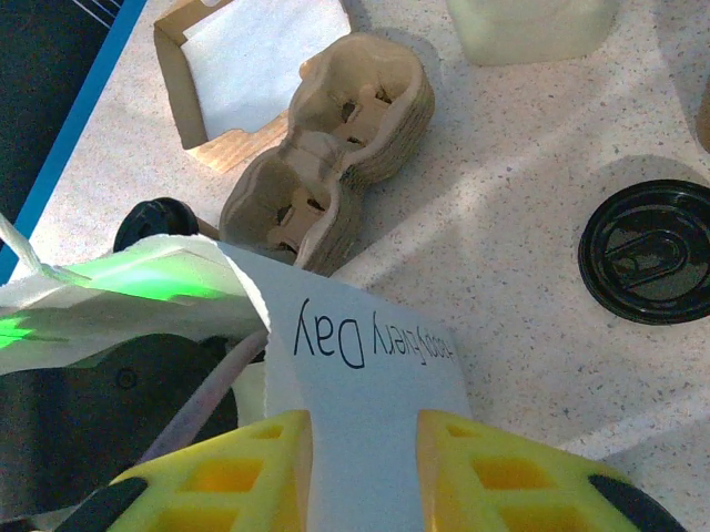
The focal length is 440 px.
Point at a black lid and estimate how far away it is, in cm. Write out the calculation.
Position in the image: (645, 246)
Endpoints: (643, 183), (643, 323)
Span in the image = 323 - 183 = 140 px
True span ≈ 8.8 cm
Distance = focal length * true span / span in the image = 440 * 8.8 / 140 = 27.7 cm
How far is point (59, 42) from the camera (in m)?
0.64
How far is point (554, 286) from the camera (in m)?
0.32
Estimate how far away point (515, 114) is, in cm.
36.6
